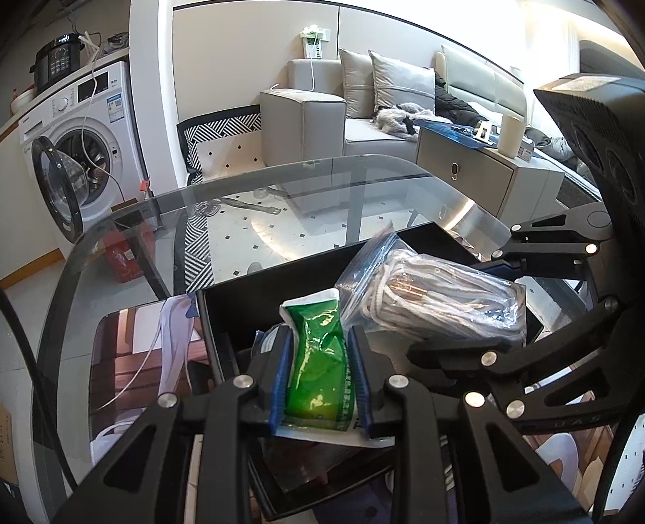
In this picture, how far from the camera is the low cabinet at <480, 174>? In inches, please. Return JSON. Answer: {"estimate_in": 25.8}
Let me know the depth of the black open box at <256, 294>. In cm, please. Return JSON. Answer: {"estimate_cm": 15.0}
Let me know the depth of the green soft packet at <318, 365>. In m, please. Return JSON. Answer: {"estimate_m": 0.098}
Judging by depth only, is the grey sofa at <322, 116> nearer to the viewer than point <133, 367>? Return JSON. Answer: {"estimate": false}
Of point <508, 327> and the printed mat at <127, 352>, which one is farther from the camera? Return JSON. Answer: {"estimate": "printed mat at <127, 352>"}
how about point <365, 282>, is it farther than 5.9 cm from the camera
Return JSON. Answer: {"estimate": true}
